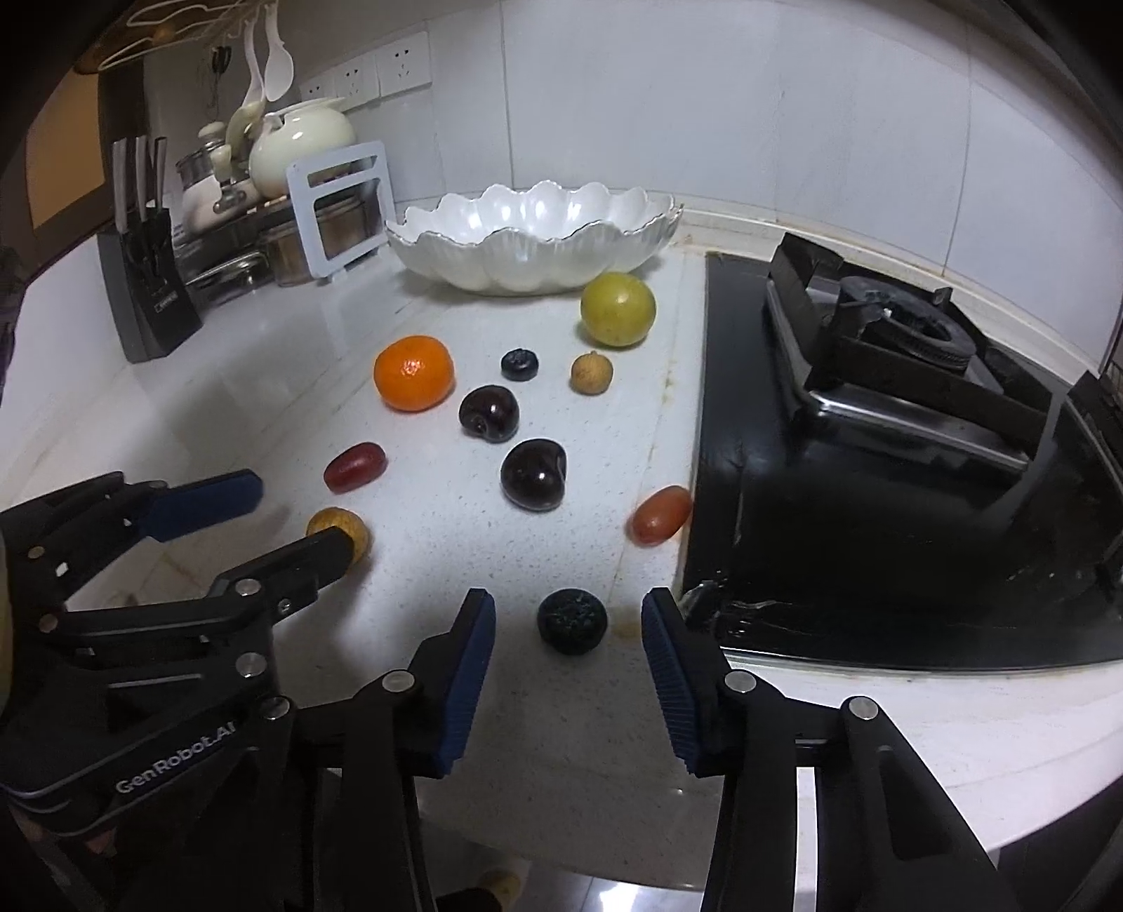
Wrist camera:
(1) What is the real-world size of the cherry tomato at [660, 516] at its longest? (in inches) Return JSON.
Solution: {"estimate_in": 1.2}
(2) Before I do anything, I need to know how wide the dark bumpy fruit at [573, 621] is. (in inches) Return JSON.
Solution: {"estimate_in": 0.9}
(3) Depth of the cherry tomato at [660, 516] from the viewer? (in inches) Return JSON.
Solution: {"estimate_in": 6.2}
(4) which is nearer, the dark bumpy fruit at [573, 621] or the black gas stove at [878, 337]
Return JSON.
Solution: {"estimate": "dark bumpy fruit"}
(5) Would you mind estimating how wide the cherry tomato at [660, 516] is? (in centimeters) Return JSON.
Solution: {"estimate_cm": 1.7}
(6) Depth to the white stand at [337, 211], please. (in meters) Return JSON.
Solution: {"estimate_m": 0.418}
